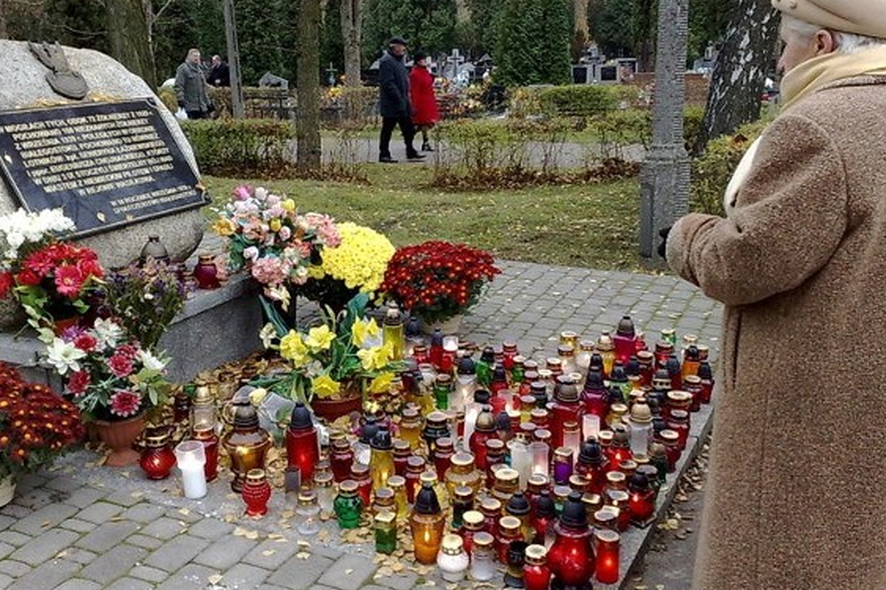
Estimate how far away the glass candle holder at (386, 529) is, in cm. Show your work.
Opposite edges: (385, 509), (385, 555)
Actual size ≈ 16.7 cm
Size in pixels = 555 − 509 = 46 px
Focal length ≈ 860 px
Depth = focal length × actual size / size in pixels = 860 × 16.7 / 46 = 312.2 cm
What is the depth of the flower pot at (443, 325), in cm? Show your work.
Opposite edges: (422, 325), (464, 318)
Actual size ≈ 26.6 cm
Size in pixels = √((464 − 422)² + (325 − 318)²) = 43 px
Depth = focal length × actual size / size in pixels = 860 × 26.6 / 43 = 532.0 cm
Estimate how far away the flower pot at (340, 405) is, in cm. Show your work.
Opposite edges: (313, 411), (362, 404)
Actual size ≈ 24.5 cm
Size in pixels = √((362 − 313)² + (411 − 404)²) = 49 px
Depth = focal length × actual size / size in pixels = 860 × 24.5 / 49 = 430.0 cm
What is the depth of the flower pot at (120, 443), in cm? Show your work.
Opposite edges: (120, 419), (120, 467)
Actual size ≈ 21.6 cm
Size in pixels = 467 − 419 = 48 px
Depth = focal length × actual size / size in pixels = 860 × 21.6 / 48 = 387.0 cm
